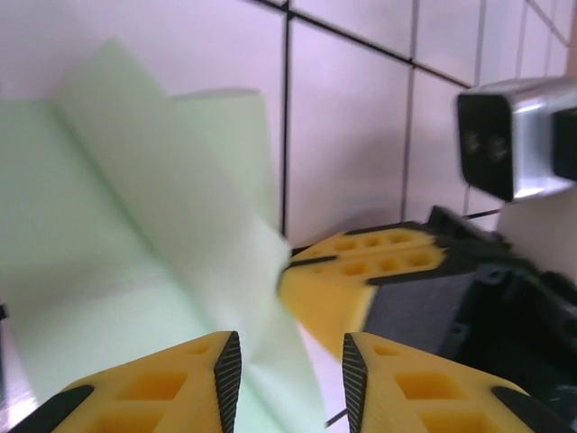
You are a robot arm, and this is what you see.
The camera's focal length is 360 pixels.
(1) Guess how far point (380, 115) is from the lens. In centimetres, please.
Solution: 19.4
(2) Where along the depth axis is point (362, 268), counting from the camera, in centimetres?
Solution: 14.0
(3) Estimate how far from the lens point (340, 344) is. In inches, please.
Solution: 5.1
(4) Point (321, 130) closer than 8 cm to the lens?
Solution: nope
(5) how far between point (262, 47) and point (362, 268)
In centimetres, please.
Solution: 9.4
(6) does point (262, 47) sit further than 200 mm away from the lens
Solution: nope
